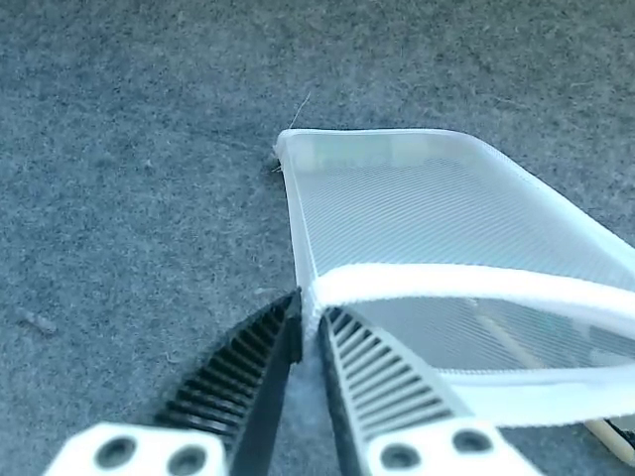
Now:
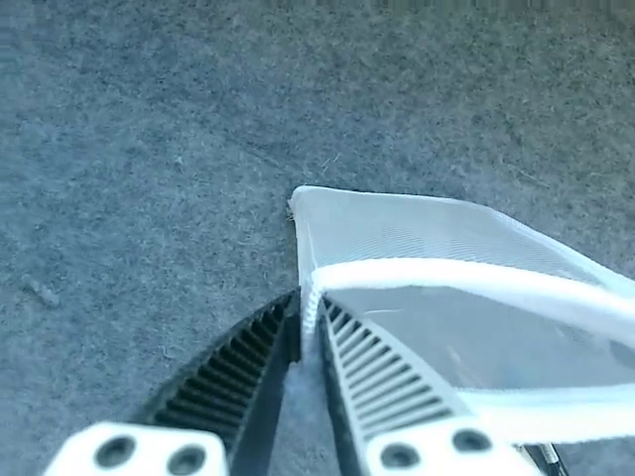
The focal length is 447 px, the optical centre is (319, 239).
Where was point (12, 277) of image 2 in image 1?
[7, 313]
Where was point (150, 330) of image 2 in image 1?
[150, 339]
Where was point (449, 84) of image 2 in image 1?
[405, 30]
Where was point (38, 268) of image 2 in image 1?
[30, 299]
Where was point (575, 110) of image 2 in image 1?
[542, 25]
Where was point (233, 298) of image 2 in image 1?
[227, 289]
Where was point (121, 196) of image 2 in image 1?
[98, 211]
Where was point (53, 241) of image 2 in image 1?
[40, 269]
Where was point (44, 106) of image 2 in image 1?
[9, 141]
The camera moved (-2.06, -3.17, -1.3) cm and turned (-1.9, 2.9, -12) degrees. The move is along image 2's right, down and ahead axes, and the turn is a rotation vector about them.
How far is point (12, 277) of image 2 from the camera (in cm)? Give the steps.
In image 1: (7, 313)
Lens distortion: small
Without the rotation = (7, 313) rotated by (1.9, -2.9, 12) degrees = (-34, 229)
Parallax in y = 229 - 277 = -48 px
Pixels from centre = 229 - 239 = -10 px
Depth = (focal length · move down - pixels from centre · move ahead) / parallax = (447 · (-3.17) - (-10) · (-1.3)) / (-48) = (-1416.99 - 13) / (-48) = -1429.99 / (-48) = 29.8 cm
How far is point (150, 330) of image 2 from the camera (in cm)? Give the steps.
In image 1: (150, 339)
Lens distortion: small
Without the rotation = (150, 339) rotated by (1.9, -2.9, 12) degrees = (109, 285)
Parallax in y = 285 - 330 = -45 px
Pixels from centre = 285 - 239 = 46 px
Depth = (focal length · move down - pixels from centre · move ahead) / parallax = (447 · (-3.17) - 46 · (-1.3)) / (-45) = (-1416.99 - (-59.8)) / (-45) = -1357.19 / (-45) = 30.2 cm
